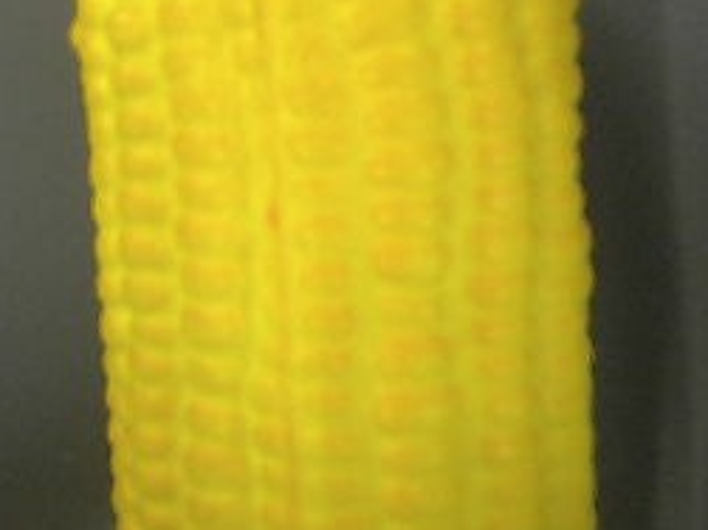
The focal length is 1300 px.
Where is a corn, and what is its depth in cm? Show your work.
Position in the image: (328, 15)
Endpoints: (100, 282), (587, 259)
Apparent span = sqrt((587 - 100)**2 + (282 - 259)**2) = 488 px
Real span ~ 4.7 cm
Depth = focal length * real span / apparent span = 1300 * 4.7 / 488 = 12.5 cm
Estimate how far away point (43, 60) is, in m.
0.159
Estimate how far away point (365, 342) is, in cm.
11.7
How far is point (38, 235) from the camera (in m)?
0.160
